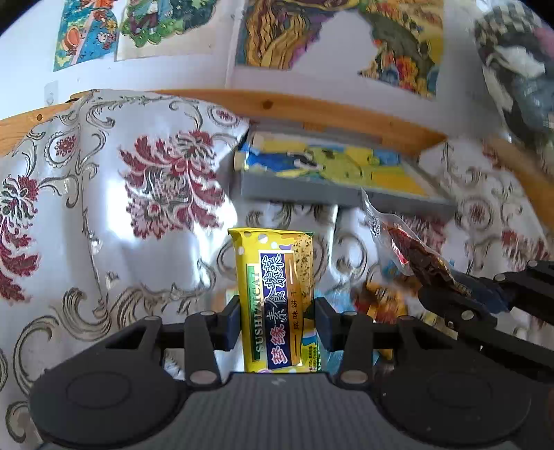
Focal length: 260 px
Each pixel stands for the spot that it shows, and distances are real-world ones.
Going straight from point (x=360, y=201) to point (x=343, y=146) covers two hundred fifty millimetres.
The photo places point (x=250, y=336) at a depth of one hundred thirty-six millimetres.
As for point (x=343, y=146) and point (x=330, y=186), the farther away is point (x=343, y=146).
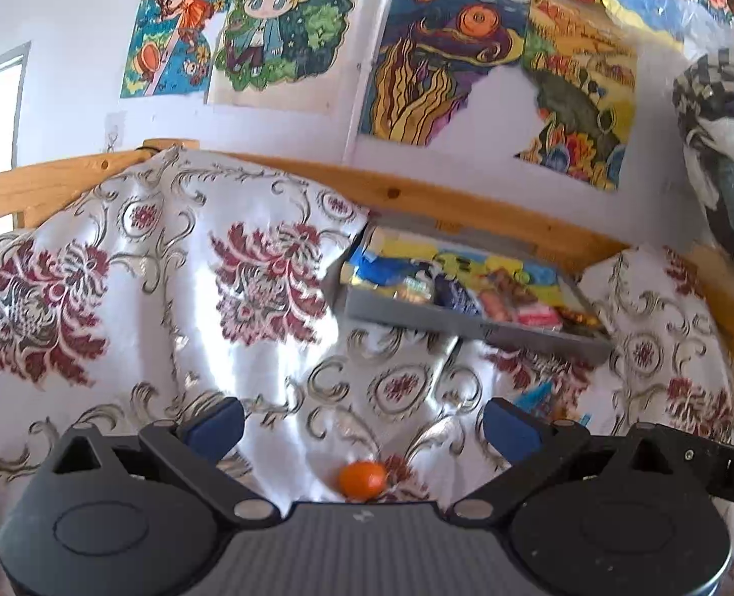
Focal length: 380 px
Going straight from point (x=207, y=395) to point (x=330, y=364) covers one hundred sixty-five millimetres.
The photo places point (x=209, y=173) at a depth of four hundred fifty-four millimetres.
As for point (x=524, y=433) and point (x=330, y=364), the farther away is point (x=330, y=364).
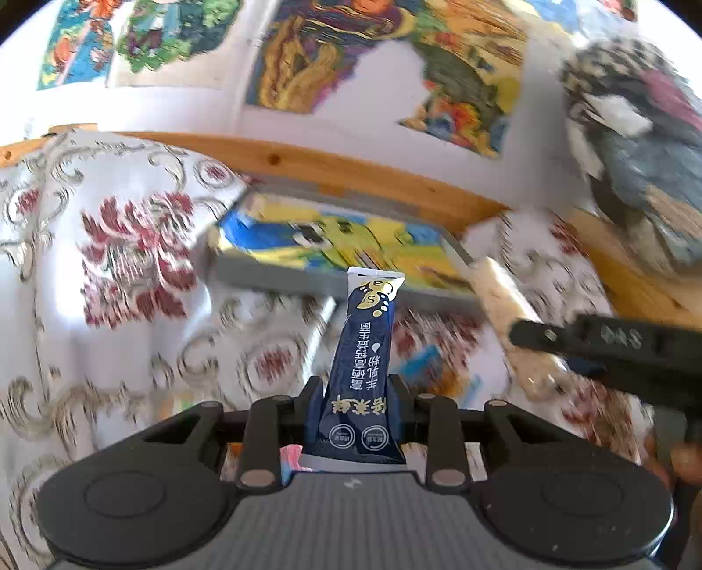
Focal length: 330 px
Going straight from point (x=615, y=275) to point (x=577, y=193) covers three hundred four millimetres.
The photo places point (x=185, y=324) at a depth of three hundred three millimetres.
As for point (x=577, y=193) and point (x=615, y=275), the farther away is point (x=577, y=193).
